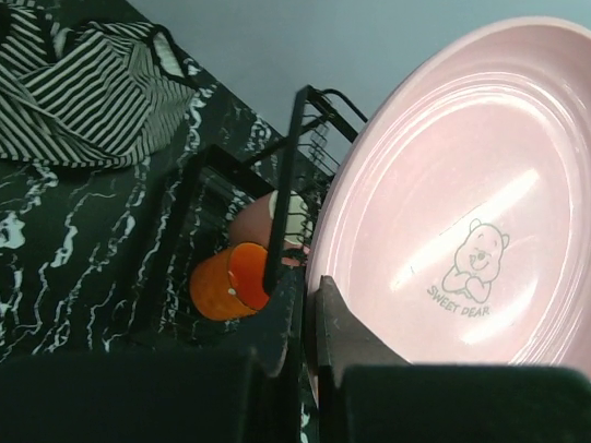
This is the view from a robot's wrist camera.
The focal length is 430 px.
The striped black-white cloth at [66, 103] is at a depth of 47.8 cm.
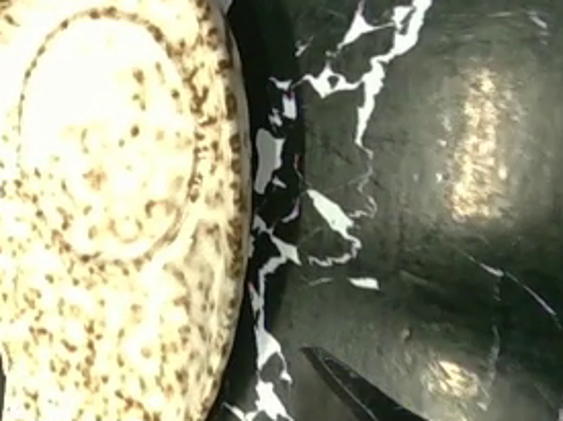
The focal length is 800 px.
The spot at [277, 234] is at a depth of 18.7 cm.
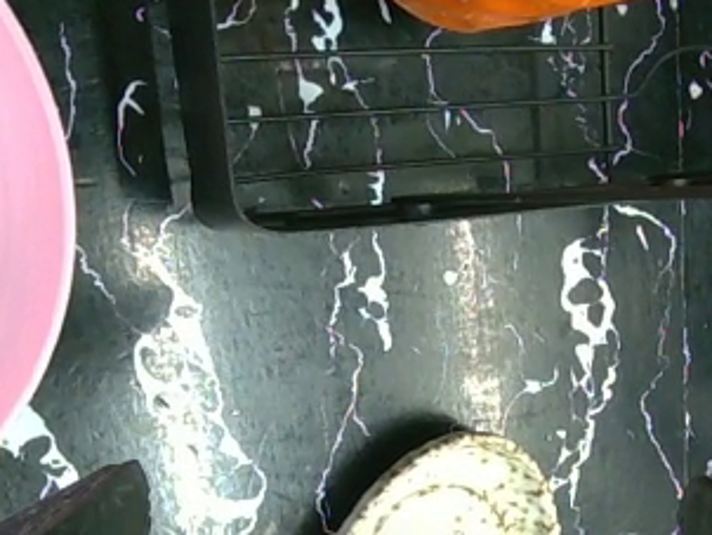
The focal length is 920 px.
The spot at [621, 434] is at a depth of 37.5 cm.
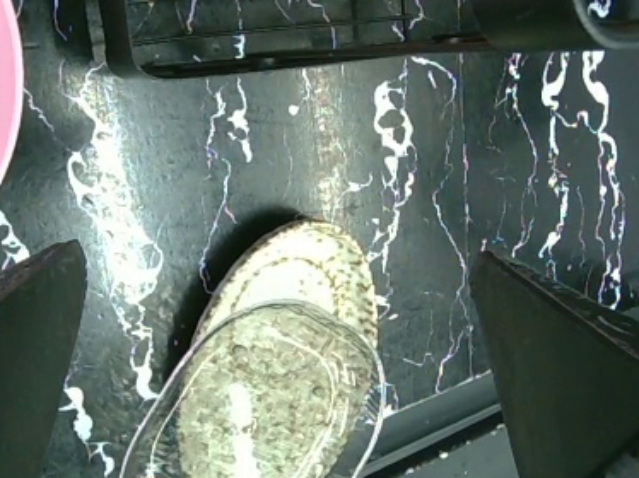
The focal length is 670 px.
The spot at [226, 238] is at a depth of 33.7 cm.
